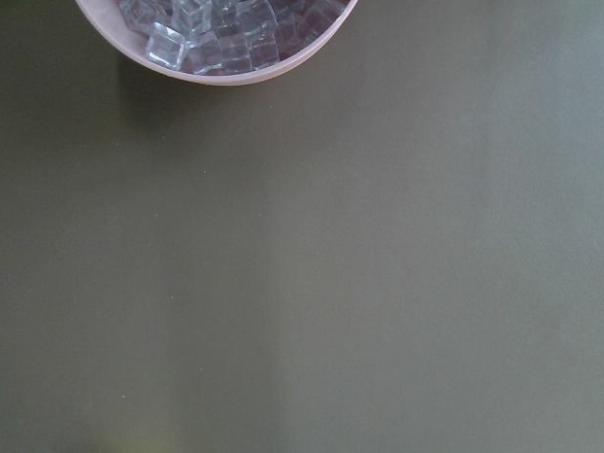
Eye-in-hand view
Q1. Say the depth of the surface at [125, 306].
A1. Approx. 383 millimeters

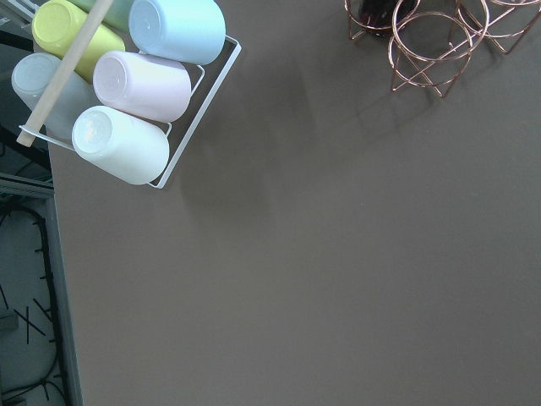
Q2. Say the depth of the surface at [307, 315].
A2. Approx. 485 millimeters

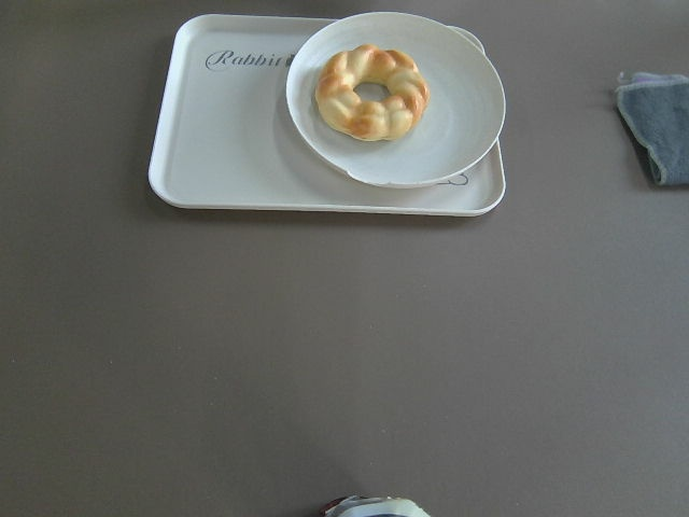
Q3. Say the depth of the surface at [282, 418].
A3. Approx. 357 millimeters

